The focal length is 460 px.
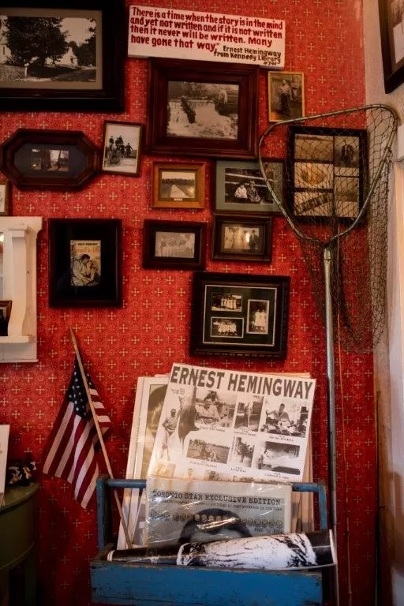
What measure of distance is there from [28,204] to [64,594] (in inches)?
72.2

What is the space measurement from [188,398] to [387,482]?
40.0 inches

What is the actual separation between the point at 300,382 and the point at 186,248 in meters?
0.82

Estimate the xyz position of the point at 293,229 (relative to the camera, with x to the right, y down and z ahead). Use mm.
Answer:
(398, -322, 2006)

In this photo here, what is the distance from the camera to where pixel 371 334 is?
221cm

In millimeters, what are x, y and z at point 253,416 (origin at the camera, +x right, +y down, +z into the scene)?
(227, 496, 2012)

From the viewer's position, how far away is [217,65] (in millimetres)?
2266

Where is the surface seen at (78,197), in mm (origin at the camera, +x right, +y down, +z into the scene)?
(-598, -510, 2223)

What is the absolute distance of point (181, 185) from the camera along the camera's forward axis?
88.3 inches

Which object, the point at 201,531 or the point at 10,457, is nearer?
the point at 201,531

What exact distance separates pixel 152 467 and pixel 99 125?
1628 mm

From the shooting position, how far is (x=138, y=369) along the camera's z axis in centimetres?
220

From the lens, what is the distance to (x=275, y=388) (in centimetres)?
202

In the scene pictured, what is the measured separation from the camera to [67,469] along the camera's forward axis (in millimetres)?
2045

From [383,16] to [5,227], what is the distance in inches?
78.2

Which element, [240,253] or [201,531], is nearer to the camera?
[201,531]

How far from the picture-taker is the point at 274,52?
7.53 ft

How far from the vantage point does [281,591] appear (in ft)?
4.92

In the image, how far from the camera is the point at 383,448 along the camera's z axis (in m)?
2.18

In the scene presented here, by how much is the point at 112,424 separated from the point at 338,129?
1806 mm
